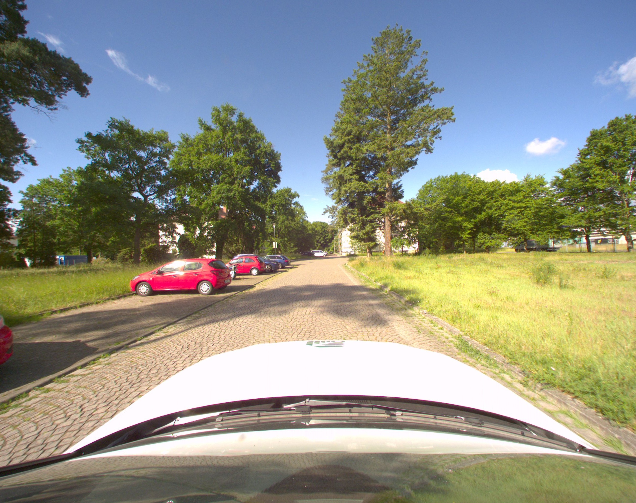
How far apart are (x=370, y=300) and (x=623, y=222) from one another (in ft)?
80.8

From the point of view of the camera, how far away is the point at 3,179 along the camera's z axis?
1923 cm

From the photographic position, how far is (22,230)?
35895 mm

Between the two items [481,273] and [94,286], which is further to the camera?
[481,273]

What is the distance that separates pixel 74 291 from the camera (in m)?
8.47

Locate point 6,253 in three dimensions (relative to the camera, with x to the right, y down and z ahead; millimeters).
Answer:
(-44066, 453, 33234)

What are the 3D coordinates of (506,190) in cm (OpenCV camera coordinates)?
(2445, -779, 3156)

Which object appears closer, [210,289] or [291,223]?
[210,289]

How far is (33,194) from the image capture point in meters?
35.9

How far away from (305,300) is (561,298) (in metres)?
6.69

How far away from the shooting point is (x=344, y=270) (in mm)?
19069

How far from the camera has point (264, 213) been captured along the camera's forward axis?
140 feet

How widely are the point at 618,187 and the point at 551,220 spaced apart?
41.5 ft

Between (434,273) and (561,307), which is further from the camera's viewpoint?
(434,273)

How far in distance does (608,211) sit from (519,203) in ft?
36.9

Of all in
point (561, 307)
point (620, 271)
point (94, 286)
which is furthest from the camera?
point (620, 271)

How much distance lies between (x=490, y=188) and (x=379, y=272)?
29.6 metres

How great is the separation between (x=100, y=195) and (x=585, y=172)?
47.3 meters

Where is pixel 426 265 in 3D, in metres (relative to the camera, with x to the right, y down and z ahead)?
(7.31, 1.05, 16.70)

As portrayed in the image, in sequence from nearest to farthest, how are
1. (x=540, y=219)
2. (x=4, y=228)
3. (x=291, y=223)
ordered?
(x=540, y=219), (x=4, y=228), (x=291, y=223)

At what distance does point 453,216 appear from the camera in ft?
111

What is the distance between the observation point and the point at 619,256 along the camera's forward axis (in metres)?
16.9

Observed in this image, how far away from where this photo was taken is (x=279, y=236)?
7736 centimetres
